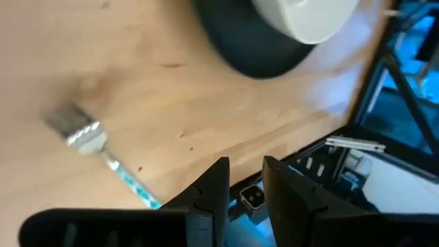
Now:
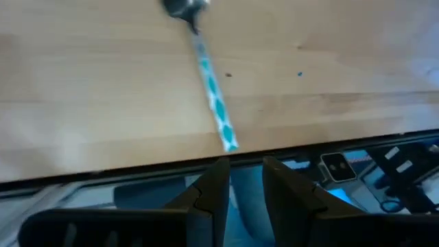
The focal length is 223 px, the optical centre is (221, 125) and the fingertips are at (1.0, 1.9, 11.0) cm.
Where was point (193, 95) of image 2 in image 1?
[119, 191]
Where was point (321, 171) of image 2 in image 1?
[244, 204]
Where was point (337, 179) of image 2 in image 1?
[255, 206]
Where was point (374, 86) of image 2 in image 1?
[249, 134]
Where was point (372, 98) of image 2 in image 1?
[254, 141]
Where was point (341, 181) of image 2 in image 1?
[259, 207]
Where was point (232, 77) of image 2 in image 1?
[143, 168]
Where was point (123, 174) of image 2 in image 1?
out of view
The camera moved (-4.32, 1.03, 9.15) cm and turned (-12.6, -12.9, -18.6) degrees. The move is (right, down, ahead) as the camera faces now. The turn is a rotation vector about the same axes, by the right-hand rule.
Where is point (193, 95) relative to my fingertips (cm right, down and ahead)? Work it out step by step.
In image 1: (119, 191)
Lens distortion: small, but the point shifts too little to triangulate reliably
Depth ≈ 18.8 cm
Right of the camera = (x − centre x) × depth / focal length = (193 − 221) × 18.8 / 223 = -2.4 cm
Down from the camera = (y − centre y) × depth / focal length = (95 − 125) × 18.8 / 223 = -2.5 cm
Offset = (right, down, depth) − fingertips = (-2.4, -2.5, 18.8) − (1.0, 1.9, 11.0) = (-3.4, -4.4, 7.8) cm
Is that point where the fingertips would close? no
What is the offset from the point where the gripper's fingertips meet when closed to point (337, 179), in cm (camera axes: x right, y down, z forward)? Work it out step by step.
In image 1: (255, 206)
Lens distortion: small
With the camera's turn undone = (255, 206) rotated by (12.6, 12.9, 18.6) degrees = (284, 171)
Parallax in x = 284 − 337 = -53 px
Pixels from centre = 284 − 221 = 63 px
Depth = (focal length × move right − pixels from centre × move ahead) / parallax = (223 × (-4.32) − 63 × 9.15) / (-53) = (-963.36 − 576.45) / (-53) = -1539.81 / (-53) = 29.1 cm
Right of the camera = (x − centre x) × depth / focal length = (337 − 221) × 29.1 / 223 = 15.1 cm
Down from the camera = (y − centre y) × depth / focal length = (179 − 125) × 29.1 / 223 = 7.0 cm
Offset = (right, down, depth) − fingertips = (15.1, 7.0, 29.1) − (1.0, 1.9, 11.0) = (14.1, 5.1, 18.1) cm
Is that point where the fingertips would close? no
